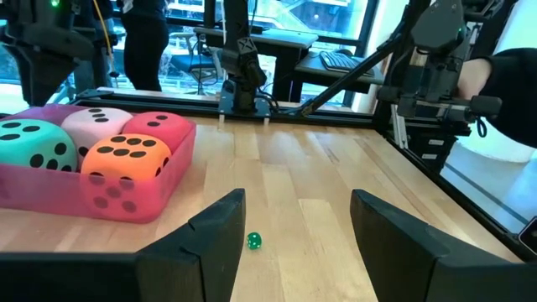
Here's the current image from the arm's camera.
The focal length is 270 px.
With respect to the small green die @ (254, 237), is the red die @ (163, 125) on the right or the left as seen in the photo? Left.
From the red tray @ (39, 190), which vertical direction in the image leads to the red die @ (163, 125)? Say up or down. Up.
gripper left or right of the red tray @ (39, 190)? Right.
